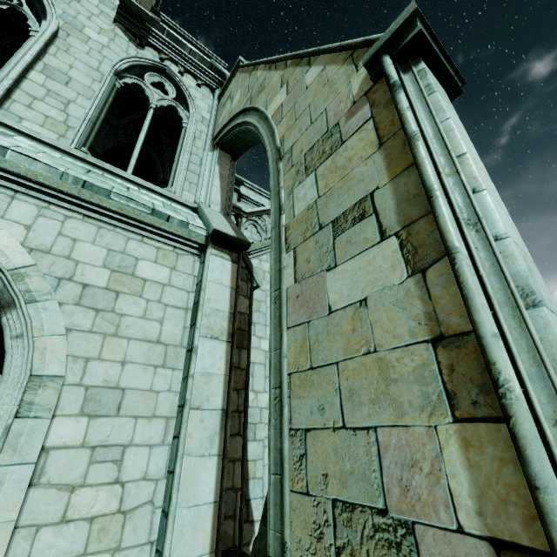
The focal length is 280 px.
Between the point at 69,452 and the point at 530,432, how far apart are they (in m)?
4.22

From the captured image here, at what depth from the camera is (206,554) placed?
3.34 metres

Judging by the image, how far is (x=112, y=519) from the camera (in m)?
3.19

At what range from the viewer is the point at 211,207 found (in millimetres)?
6445

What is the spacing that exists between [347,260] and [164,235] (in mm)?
3733

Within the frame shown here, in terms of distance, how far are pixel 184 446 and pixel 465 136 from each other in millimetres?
4492

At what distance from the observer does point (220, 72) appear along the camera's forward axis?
8781mm

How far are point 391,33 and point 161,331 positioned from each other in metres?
4.50

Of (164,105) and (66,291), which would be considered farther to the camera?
(164,105)

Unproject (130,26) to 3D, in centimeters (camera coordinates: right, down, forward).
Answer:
(-390, -667, 737)

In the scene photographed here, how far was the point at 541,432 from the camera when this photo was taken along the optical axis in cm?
112

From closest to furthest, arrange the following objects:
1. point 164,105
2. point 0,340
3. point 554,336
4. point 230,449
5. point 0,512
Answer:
point 554,336, point 0,512, point 230,449, point 164,105, point 0,340

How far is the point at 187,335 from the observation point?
4566 mm

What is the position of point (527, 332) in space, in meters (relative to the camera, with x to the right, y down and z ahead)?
(1.17, 0.25, 1.30)

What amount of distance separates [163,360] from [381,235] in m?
3.63

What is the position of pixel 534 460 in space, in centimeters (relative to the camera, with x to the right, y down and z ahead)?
(96, 68, 104)

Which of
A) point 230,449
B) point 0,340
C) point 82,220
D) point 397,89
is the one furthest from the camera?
point 0,340

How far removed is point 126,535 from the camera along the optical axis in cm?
321

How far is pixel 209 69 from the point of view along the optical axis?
28.3 feet

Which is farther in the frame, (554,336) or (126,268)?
(126,268)

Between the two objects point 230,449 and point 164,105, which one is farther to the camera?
point 164,105

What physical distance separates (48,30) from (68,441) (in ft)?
26.2

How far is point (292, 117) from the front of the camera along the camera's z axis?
3918 millimetres
